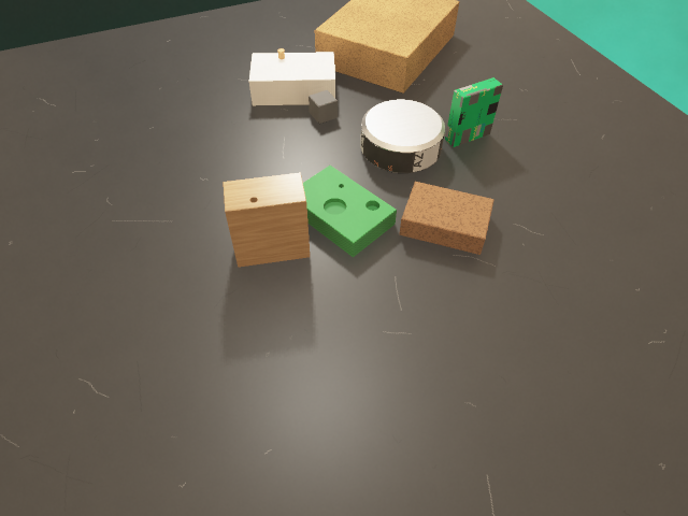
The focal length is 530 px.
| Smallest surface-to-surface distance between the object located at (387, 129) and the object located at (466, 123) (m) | 0.009 |
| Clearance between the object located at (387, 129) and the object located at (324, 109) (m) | 0.043 |
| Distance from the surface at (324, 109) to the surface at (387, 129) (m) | 0.088 |
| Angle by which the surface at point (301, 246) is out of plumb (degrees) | 0 |
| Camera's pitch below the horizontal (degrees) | 51 |
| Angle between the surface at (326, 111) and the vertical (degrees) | 1 |
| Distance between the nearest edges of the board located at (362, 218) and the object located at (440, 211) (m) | 0.007 |
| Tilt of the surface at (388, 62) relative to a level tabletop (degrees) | 90 |
